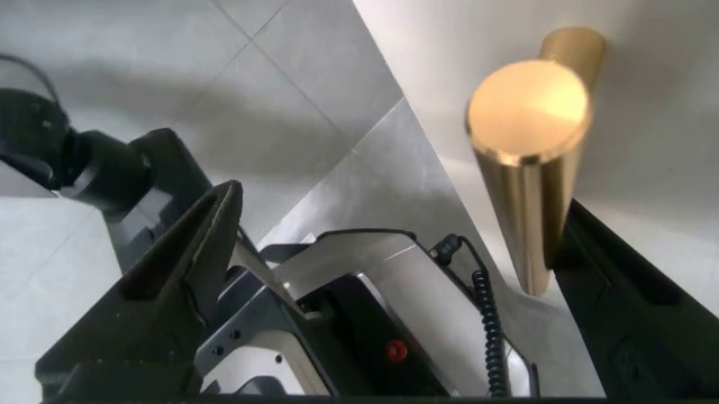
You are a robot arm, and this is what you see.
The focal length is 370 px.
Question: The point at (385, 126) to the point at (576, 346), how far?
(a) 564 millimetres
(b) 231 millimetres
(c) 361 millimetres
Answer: a

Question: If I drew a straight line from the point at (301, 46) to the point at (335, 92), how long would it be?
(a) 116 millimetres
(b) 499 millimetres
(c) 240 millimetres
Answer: a

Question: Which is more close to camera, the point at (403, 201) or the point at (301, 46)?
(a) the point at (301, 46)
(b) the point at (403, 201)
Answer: a

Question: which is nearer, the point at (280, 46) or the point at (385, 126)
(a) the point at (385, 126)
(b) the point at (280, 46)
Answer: b

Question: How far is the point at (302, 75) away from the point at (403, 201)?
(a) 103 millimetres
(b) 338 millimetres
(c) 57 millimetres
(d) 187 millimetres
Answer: b

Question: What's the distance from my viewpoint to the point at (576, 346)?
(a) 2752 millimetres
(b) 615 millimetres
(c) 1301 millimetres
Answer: b

